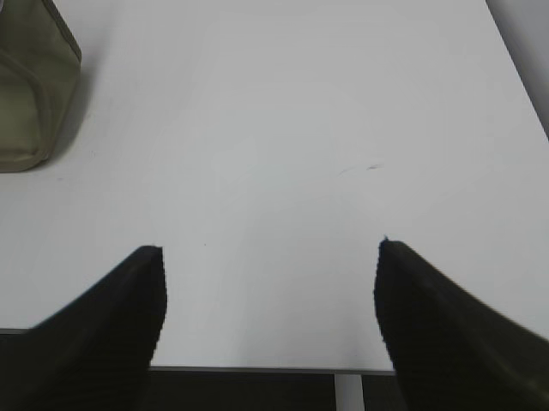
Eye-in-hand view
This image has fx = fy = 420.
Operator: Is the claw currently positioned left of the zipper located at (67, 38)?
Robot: no
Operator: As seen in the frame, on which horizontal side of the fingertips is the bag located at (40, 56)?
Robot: left
